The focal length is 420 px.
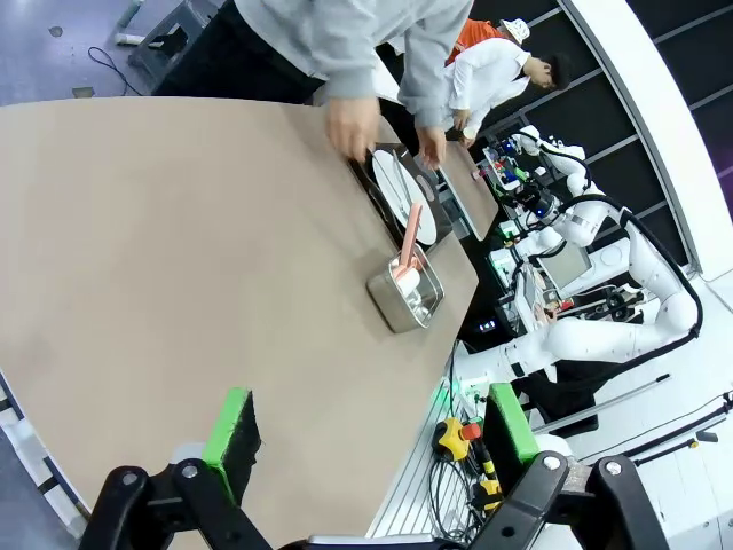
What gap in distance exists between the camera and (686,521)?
1.678 m

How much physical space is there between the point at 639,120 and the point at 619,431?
3.241 metres

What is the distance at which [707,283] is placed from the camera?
3688 mm

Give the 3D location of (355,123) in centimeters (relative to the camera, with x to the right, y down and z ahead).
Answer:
(-1.8, -29.6, 73.9)

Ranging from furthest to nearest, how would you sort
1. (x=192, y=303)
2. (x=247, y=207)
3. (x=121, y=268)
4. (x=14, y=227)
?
(x=247, y=207) > (x=192, y=303) > (x=121, y=268) > (x=14, y=227)

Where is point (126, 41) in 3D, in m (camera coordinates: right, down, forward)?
(-1.159, -1.163, 1.542)

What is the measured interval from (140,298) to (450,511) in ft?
2.735

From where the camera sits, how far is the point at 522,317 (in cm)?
217.8

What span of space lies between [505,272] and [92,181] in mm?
2180

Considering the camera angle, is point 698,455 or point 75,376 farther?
point 698,455

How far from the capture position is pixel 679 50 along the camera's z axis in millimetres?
3094

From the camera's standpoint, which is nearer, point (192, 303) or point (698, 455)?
point (192, 303)

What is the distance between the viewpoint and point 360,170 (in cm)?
84.0

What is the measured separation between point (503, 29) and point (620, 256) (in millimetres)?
2787

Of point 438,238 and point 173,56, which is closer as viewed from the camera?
point 438,238

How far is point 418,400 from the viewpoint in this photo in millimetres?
667

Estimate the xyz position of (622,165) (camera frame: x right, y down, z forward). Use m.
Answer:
(3.019, -1.361, 4.105)

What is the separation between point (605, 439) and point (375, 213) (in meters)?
3.052

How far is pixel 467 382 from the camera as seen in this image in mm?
1148

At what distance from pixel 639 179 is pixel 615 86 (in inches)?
44.18

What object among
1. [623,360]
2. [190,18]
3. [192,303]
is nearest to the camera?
[192,303]

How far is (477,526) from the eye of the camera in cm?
90.7

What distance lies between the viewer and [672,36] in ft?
10.064
